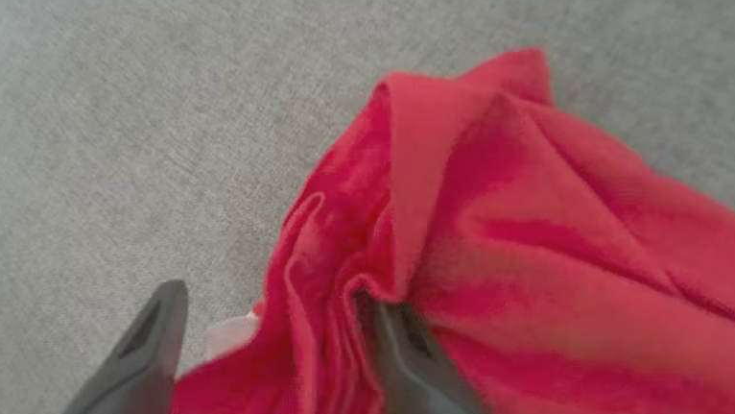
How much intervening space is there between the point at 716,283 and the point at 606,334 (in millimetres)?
21

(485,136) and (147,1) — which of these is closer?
(485,136)

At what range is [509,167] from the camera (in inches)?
4.08

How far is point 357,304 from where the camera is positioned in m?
0.102

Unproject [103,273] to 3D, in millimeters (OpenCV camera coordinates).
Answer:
(-86, 22, 142)

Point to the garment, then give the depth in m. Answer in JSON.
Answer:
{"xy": [572, 300], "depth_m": 0.095}

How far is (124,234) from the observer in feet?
0.465

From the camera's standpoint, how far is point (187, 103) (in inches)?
5.69

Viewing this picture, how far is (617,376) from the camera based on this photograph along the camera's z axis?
0.094m

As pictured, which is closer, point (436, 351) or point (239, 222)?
point (436, 351)

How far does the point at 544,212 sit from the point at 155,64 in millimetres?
128

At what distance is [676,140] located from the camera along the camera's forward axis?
0.108 m

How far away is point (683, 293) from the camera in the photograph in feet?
0.315

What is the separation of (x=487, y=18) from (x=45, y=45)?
17.3 centimetres

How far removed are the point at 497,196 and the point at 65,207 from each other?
14.2cm

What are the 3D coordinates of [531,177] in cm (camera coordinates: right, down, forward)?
(3.2, -0.6, 10.2)

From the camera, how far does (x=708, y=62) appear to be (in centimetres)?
11.1
